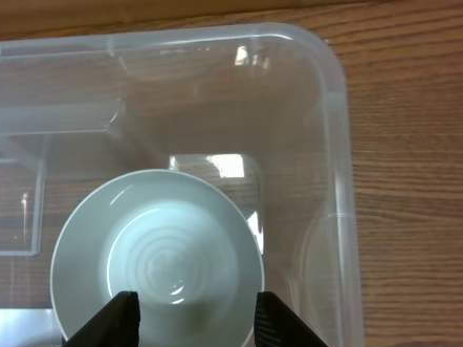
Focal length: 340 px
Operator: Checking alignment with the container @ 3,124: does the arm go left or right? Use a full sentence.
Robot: To reach the container @ 3,124, the hand has to go left.
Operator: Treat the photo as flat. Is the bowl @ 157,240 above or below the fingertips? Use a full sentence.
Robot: The bowl @ 157,240 appears above the fingertips in the photo.
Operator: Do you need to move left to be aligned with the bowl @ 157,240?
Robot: Yes.
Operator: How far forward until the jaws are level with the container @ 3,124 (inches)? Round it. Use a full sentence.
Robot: The approach depth from the fingertips to the container @ 3,124 is about 4 inches.
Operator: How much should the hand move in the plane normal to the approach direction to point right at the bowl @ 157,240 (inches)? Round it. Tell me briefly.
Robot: Move the gripper 1 inch left and 2 inches down.
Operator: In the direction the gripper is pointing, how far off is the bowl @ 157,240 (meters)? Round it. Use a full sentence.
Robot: To be level with the bowl @ 157,240, the gripper must still advance 0.12 meters.
